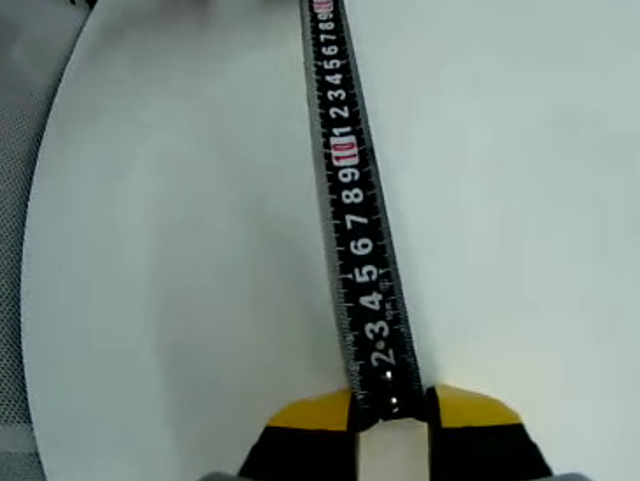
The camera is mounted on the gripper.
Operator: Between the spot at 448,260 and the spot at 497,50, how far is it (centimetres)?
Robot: 11.6 centimetres
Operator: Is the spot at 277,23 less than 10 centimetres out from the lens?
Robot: no
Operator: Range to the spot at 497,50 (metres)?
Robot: 0.157 metres
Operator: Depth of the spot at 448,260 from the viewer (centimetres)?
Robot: 13.7 centimetres
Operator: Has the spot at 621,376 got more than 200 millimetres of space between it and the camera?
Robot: no
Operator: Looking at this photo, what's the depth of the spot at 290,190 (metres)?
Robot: 0.161 metres
